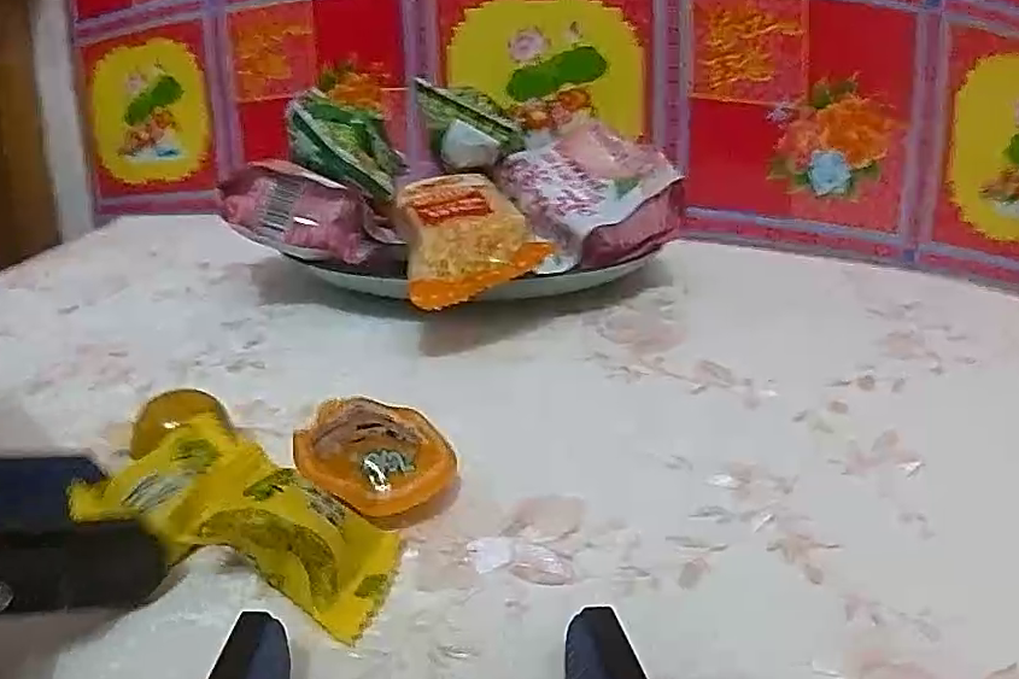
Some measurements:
**Question:** Does `assert z(the orange packet at [464, 234]) <= z(the yellow rice-cracker packet at [297, 533])` pass, with z the distance along the camera's optical axis?
**Answer:** no

**Question:** If a sideways scanning beam hits the orange packet at [464, 234] after the yellow rice-cracker packet at [297, 533], is it travelling toward the right or left?
**Answer:** right

**Question:** Which is horizontally closer to the right edge of the image, the yellow rice-cracker packet at [297, 533] or the orange packet at [464, 234]?
**Answer:** the orange packet

